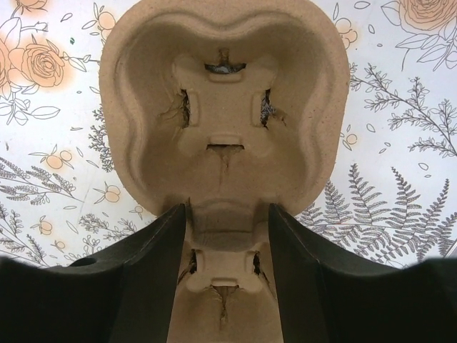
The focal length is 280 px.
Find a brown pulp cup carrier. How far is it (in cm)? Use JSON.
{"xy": [224, 93], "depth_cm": 15.8}
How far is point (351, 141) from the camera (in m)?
0.20
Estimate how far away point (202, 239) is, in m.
0.16
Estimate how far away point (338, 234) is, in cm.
22.6
